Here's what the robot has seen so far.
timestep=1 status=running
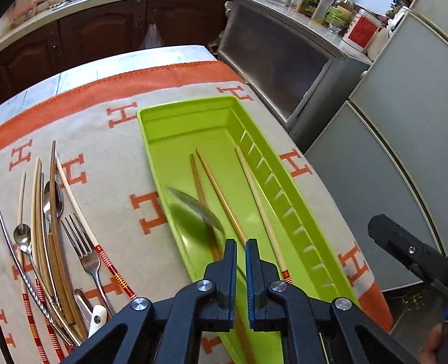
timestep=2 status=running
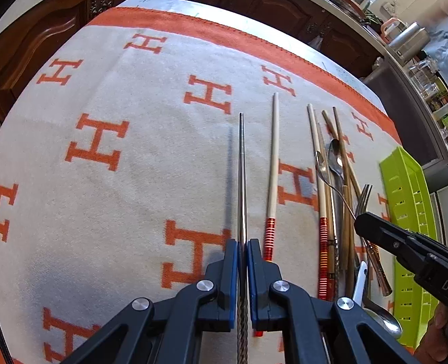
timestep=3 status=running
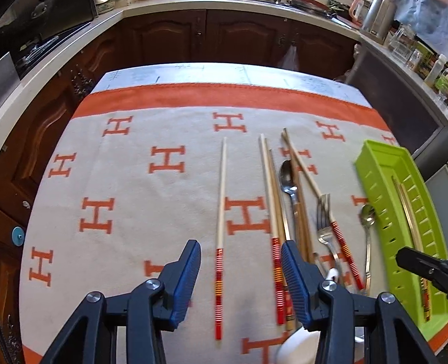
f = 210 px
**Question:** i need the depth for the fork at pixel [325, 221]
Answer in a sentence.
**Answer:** The fork at pixel [325, 221] has a depth from the camera of 22 centimetres.

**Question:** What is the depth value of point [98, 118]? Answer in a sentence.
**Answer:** From the lens, point [98, 118] is about 30 centimetres away.

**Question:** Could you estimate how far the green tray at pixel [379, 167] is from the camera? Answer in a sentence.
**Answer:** The depth of the green tray at pixel [379, 167] is 22 centimetres.

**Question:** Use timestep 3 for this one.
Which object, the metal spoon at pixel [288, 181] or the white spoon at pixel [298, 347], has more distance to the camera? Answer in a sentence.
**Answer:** Of the metal spoon at pixel [288, 181] and the white spoon at pixel [298, 347], the one farther from the camera is the metal spoon.

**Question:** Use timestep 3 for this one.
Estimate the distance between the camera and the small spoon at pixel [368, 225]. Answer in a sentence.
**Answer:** The distance between the lens and the small spoon at pixel [368, 225] is 22 centimetres.

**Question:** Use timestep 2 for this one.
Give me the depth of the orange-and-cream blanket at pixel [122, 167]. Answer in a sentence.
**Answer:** The distance between the camera and the orange-and-cream blanket at pixel [122, 167] comes out to 14 centimetres.

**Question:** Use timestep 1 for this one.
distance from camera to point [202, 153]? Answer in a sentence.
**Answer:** From the look of it, point [202, 153] is 24 centimetres from the camera.

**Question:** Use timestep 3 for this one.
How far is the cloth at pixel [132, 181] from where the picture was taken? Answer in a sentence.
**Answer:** The depth at the cloth at pixel [132, 181] is 23 centimetres.

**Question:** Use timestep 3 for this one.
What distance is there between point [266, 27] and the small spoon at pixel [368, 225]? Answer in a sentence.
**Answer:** The distance of point [266, 27] from the small spoon at pixel [368, 225] is about 87 centimetres.

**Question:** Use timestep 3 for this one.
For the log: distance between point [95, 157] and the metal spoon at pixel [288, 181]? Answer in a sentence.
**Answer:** The Euclidean distance from point [95, 157] to the metal spoon at pixel [288, 181] measures 26 centimetres.

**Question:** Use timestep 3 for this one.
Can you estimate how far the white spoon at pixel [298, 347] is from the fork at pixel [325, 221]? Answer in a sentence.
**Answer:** The Euclidean distance from the fork at pixel [325, 221] to the white spoon at pixel [298, 347] measures 15 centimetres.

